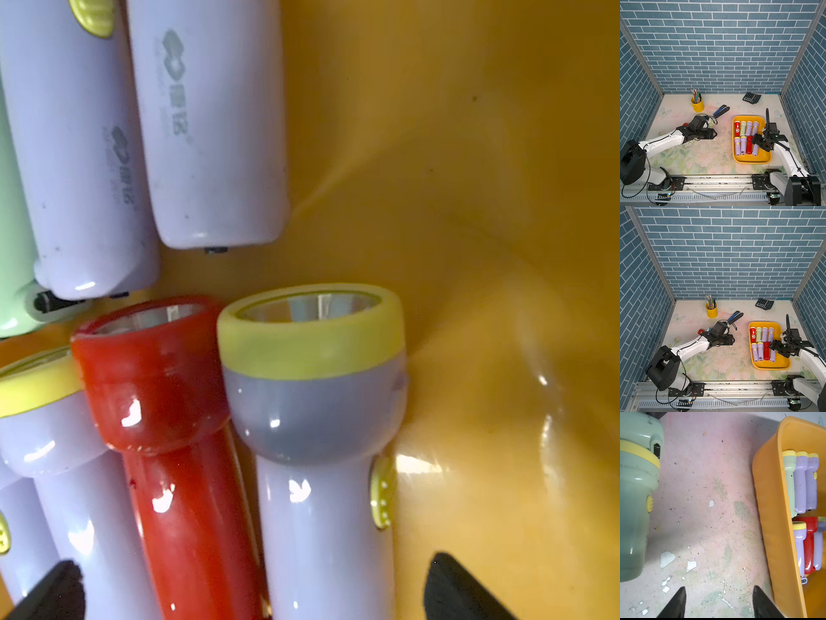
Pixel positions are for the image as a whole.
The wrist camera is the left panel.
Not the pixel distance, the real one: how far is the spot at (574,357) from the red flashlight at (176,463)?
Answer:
10.6 cm or so.
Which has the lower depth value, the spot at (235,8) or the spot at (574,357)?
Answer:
I'd say the spot at (235,8).
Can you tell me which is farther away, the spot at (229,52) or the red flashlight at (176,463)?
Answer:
The red flashlight at (176,463), I'd say.
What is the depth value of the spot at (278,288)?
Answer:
The spot at (278,288) sits about 13.8 cm away.
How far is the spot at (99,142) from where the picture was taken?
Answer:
I'd estimate 10.9 cm.
